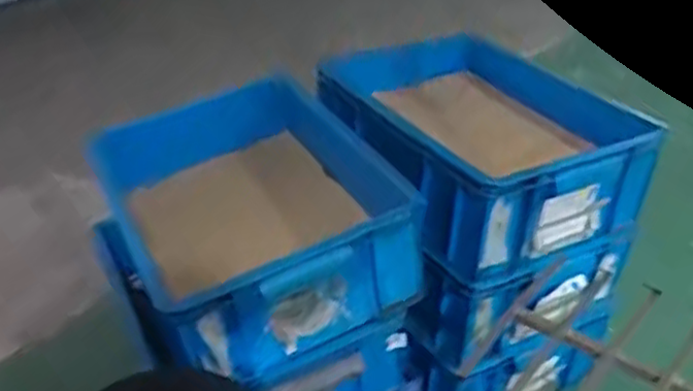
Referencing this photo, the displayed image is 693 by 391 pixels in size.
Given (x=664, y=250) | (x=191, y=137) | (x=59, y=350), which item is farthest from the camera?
(x=664, y=250)

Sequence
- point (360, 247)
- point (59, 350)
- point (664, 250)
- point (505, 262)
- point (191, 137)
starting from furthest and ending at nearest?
point (664, 250) > point (59, 350) > point (191, 137) > point (505, 262) > point (360, 247)

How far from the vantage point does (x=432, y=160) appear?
2.722ft

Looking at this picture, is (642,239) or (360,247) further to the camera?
(642,239)

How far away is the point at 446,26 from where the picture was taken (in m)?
1.83

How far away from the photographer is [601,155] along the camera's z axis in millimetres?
840

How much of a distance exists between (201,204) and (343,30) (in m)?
0.79

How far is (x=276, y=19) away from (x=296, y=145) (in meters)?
0.45

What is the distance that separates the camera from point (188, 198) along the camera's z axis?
1.01 m

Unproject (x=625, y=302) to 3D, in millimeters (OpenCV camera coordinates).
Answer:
(791, 304, 2023)

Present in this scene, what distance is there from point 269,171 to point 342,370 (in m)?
0.42

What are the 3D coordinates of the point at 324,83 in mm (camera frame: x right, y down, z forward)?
(-32, -161, 1020)

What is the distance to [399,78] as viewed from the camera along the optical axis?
1083 millimetres

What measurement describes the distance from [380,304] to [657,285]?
1.41 meters

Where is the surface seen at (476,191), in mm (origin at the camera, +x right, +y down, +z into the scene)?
(140, -4, 764)

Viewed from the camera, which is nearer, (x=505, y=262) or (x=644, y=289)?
(x=505, y=262)

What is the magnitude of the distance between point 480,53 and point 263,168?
0.39 m

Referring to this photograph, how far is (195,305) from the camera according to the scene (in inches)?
27.77

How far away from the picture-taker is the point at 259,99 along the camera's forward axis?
1.09m

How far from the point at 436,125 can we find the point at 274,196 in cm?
31.9

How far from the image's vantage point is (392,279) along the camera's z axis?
83.4cm

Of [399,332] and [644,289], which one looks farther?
[644,289]

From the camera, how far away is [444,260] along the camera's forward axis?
880mm
